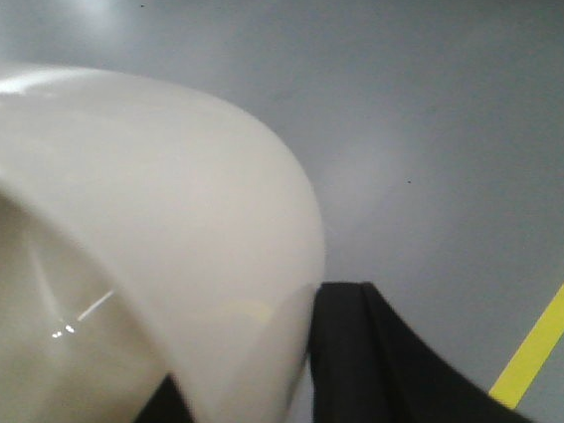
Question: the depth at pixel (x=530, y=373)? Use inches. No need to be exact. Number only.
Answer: 41

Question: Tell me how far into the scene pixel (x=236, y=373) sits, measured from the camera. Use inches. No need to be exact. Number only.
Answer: 4

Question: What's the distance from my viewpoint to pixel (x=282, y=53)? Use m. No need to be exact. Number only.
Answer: 1.86

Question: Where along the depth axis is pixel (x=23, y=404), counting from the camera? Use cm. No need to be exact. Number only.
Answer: 26

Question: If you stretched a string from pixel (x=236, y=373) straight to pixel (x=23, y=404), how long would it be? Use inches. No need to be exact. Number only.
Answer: 9

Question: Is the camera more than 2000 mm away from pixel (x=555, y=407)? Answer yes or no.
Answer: No

